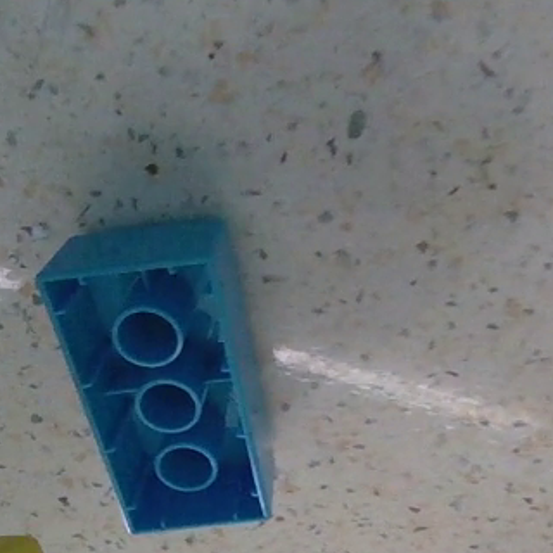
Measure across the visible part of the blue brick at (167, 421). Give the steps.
True size ~ 6.6 cm
Edge pixels: (127, 227), (189, 527)
Apparent size = sqrt((189 - 127)**2 + (527 - 227)**2) = 306 px
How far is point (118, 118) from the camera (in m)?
0.13
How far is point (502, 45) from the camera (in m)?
0.13
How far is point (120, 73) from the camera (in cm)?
12.4
